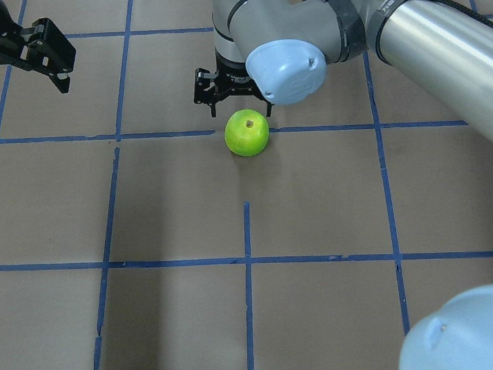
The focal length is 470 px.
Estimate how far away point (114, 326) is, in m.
0.752
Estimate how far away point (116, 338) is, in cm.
74.4
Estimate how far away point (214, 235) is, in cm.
80.4
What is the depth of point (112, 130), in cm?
90.3
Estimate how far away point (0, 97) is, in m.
0.945
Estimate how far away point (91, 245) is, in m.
0.811
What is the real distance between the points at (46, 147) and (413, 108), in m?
0.700
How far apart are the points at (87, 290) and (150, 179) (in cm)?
21.4
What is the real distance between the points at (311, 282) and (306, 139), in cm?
25.5
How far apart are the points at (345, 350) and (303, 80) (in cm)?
45.8
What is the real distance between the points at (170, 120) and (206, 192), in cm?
16.3
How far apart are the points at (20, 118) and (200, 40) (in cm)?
39.1
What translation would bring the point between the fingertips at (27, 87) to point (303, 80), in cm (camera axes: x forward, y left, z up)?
-5.9, -31.4, 0.1
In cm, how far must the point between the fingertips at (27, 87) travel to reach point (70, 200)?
34.7
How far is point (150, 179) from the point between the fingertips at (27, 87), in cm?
34.8
